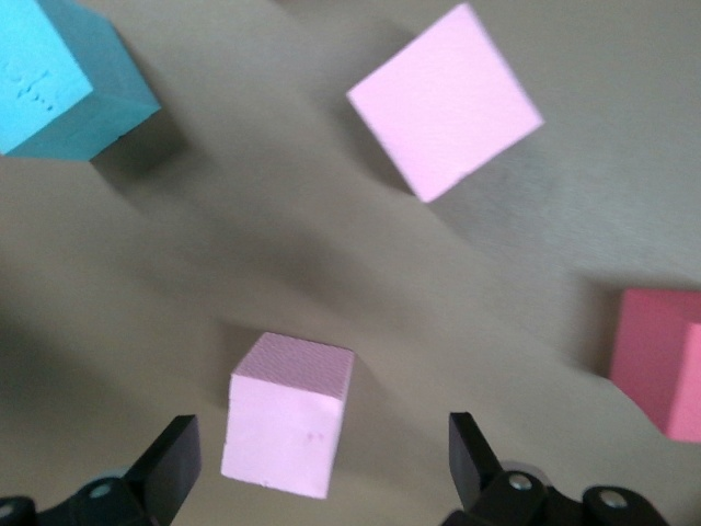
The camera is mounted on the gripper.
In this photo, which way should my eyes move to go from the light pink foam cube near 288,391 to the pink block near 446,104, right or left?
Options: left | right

right

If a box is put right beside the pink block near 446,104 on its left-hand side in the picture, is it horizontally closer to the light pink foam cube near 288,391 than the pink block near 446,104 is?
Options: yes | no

yes

